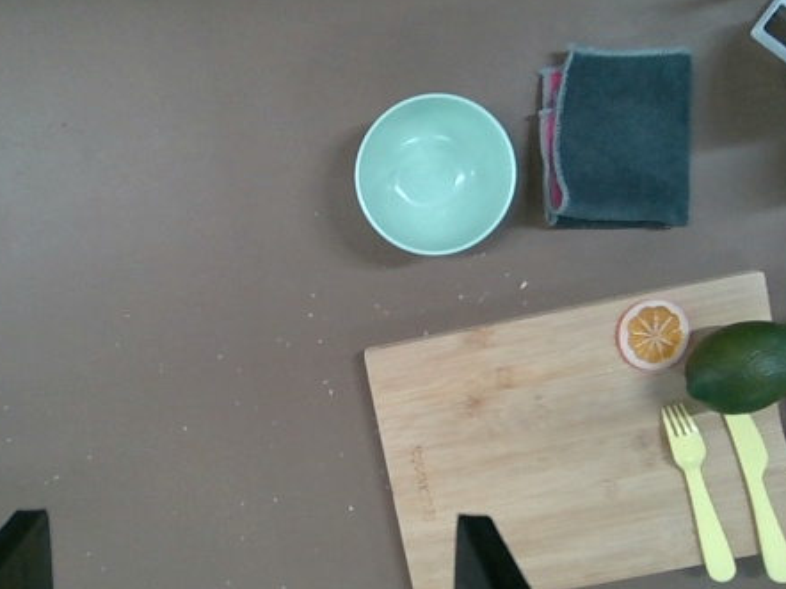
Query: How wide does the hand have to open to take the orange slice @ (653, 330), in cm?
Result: 6 cm
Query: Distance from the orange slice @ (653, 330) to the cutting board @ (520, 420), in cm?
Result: 13 cm
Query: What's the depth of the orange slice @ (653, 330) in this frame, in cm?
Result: 55 cm
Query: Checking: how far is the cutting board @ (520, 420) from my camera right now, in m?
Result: 0.57 m
